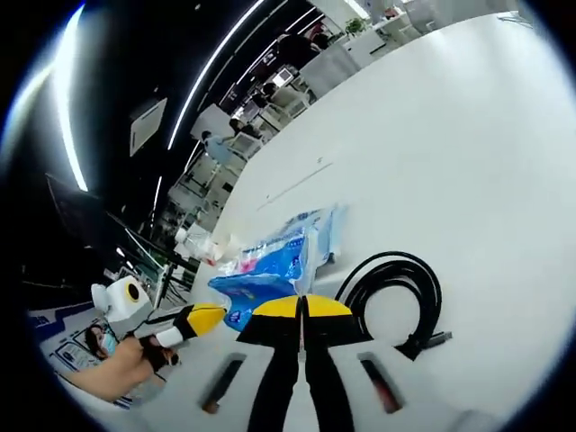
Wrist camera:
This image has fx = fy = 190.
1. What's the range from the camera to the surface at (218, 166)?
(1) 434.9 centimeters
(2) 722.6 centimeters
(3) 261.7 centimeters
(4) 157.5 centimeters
(1)
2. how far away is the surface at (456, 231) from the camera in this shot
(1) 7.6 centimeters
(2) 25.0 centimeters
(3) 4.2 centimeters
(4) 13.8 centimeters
(4)
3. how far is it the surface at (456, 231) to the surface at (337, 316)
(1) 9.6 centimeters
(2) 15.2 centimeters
(2)
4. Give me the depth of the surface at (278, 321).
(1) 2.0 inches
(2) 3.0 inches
(2)
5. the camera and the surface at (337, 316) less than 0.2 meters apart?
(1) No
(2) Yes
(2)
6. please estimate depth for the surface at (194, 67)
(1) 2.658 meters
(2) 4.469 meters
(1)
